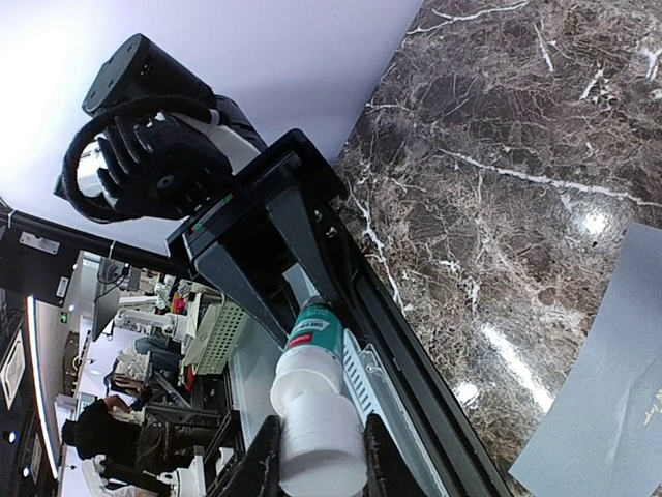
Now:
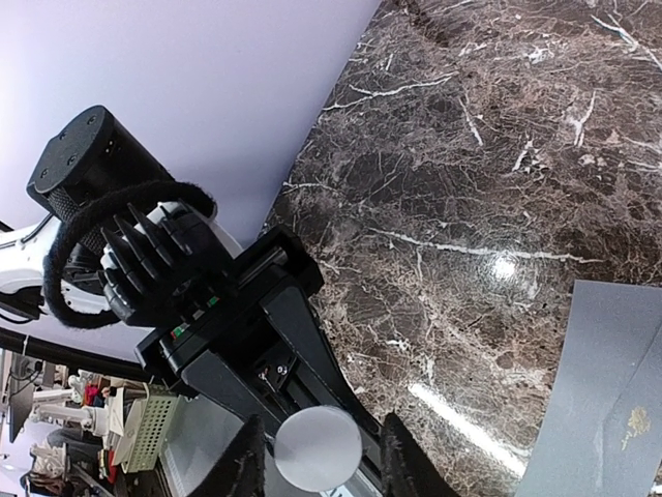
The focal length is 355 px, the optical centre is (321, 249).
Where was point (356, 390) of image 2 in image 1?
[405, 307]
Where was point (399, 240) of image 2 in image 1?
[464, 162]
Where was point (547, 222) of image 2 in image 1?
[609, 155]
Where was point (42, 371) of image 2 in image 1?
[128, 276]
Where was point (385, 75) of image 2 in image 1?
[466, 0]
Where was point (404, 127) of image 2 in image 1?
[480, 52]
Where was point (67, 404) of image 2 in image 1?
[155, 311]
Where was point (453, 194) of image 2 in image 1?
[520, 119]
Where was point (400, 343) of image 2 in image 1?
[452, 264]
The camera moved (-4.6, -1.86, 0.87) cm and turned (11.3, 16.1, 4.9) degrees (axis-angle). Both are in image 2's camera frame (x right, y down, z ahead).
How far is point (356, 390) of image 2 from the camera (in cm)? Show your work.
In image 1: (405, 307)
Lens distortion: too large to triangulate
Depth by eye ≈ 38.1 cm
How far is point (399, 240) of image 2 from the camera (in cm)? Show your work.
In image 1: (464, 162)
Lens distortion: too large to triangulate
Depth by eye ≈ 40.7 cm
